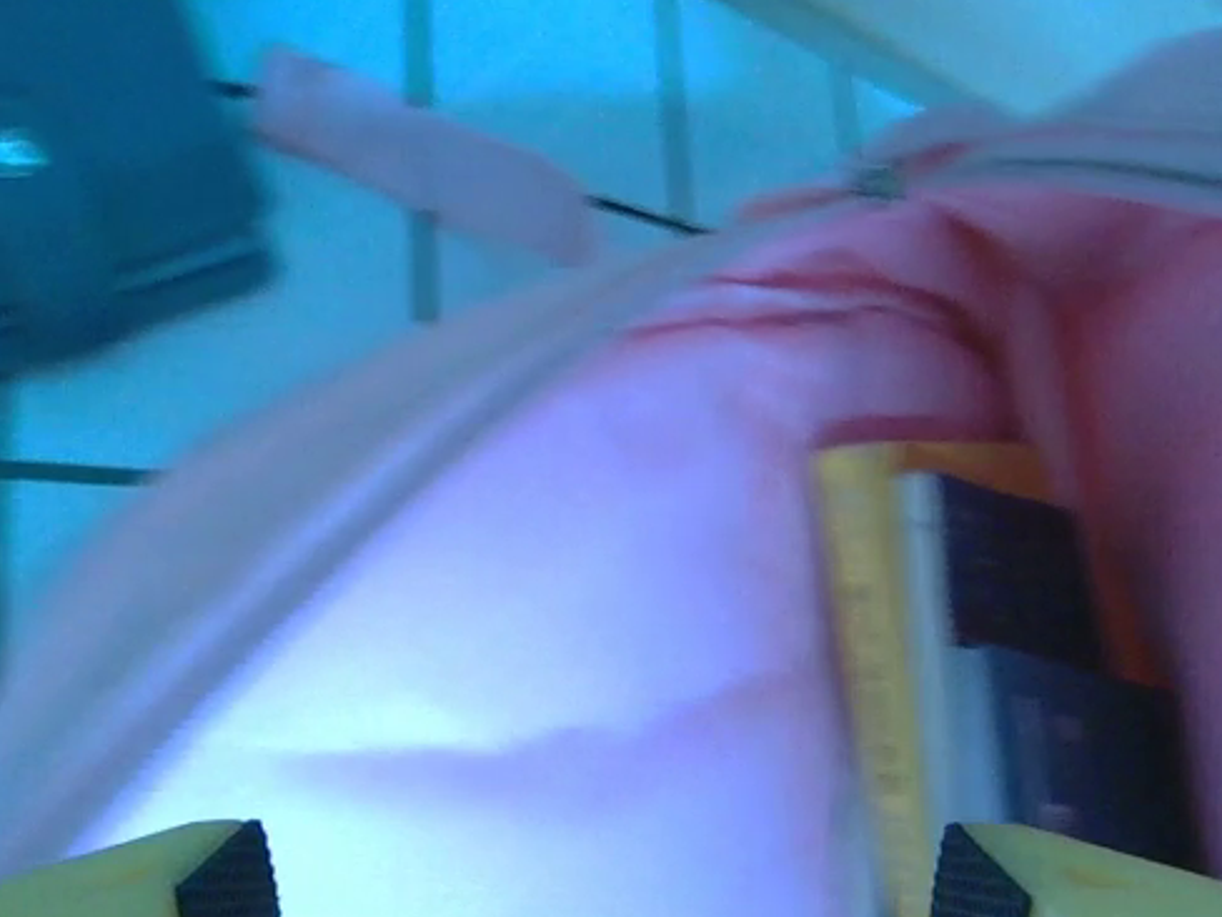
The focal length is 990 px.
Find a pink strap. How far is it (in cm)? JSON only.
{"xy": [324, 113], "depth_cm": 25.8}
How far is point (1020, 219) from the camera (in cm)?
33.4
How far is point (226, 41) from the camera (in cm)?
24.5
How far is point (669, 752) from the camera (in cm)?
27.8
